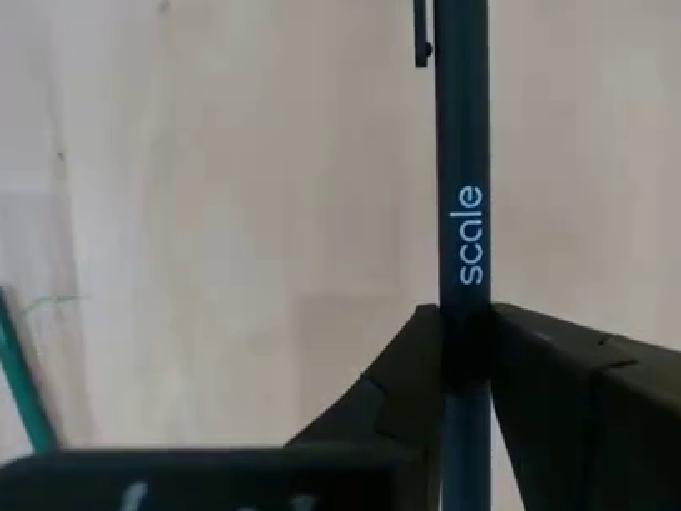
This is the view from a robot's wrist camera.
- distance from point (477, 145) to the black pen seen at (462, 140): 3 millimetres
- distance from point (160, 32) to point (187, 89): 24 millimetres
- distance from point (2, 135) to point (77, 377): 107 millimetres
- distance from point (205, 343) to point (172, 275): 31 millimetres
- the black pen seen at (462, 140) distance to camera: 96 millimetres
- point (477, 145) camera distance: 96 millimetres
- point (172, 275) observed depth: 232 millimetres
